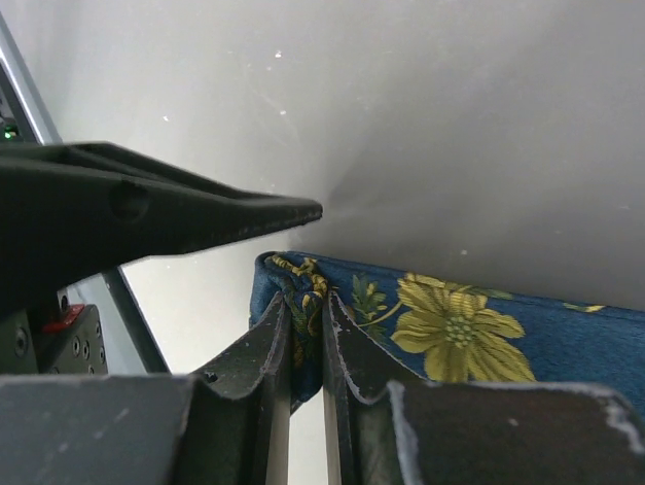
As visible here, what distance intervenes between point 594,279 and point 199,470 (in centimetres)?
10.0

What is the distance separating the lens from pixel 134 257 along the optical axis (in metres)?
0.09

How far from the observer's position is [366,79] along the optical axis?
0.13 m

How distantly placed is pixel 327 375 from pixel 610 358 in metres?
0.07

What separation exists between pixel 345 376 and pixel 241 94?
13.6 centimetres

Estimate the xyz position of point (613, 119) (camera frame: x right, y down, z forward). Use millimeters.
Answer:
(65, -27, 90)

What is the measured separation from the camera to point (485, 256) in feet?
0.38

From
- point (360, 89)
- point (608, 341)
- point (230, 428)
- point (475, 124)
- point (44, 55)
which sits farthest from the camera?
point (44, 55)

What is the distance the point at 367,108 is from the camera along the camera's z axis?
131 mm

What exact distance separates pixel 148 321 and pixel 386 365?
0.837 feet

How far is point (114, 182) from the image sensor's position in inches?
3.27

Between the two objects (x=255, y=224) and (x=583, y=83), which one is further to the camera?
(x=255, y=224)

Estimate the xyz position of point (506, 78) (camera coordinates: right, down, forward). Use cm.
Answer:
(4.7, -4.2, 10.2)

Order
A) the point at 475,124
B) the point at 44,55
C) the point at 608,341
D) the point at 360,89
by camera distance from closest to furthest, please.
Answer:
the point at 608,341
the point at 475,124
the point at 360,89
the point at 44,55

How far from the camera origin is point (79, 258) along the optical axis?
7.7 cm

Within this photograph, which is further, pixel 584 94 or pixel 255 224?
pixel 255 224

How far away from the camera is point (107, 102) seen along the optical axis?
0.26 m

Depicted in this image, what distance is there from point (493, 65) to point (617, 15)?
0.03 meters

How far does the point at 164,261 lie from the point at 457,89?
206mm

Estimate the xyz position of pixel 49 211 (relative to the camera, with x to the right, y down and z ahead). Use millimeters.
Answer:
(-48, -5, 70)

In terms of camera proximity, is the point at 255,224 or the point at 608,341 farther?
the point at 255,224

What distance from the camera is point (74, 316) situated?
0.451 ft

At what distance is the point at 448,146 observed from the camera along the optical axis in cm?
11.6
